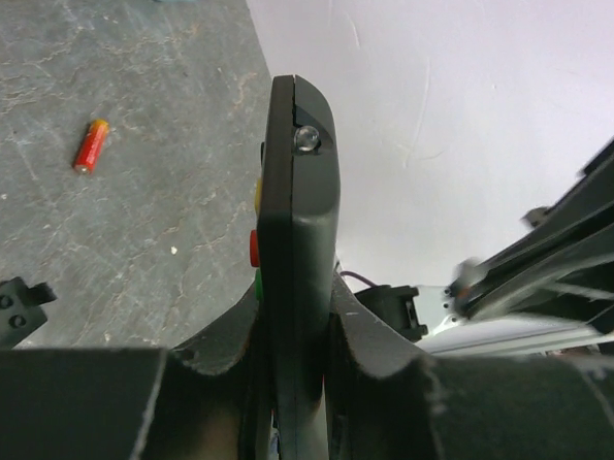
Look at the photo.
1. How far away from the viewer does the spot at pixel x=244, y=247 sit? No need to be exact.
45 cm
2. How far from the remote near x=297, y=217 is the spot at pixel x=311, y=107? No need to be exact.
4 cm
3. Pick the farther one: the remote near x=297, y=217 or the spot at pixel x=84, y=288.
the spot at pixel x=84, y=288
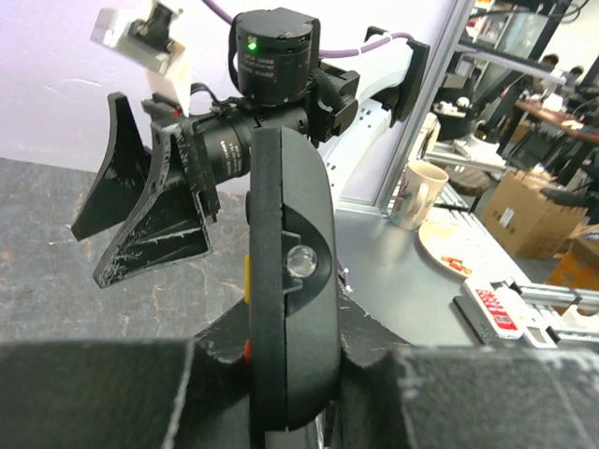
4. How far away from the viewer does the remote near x=290, y=281 sit? No need to be exact.
7 cm
5. How far from the spot at pixel x=5, y=174 is the remote near x=290, y=281? No need to be exact.
81 cm
6. Pick the farther one: the spot at pixel x=567, y=288 or the spot at pixel x=377, y=31.
the spot at pixel x=567, y=288
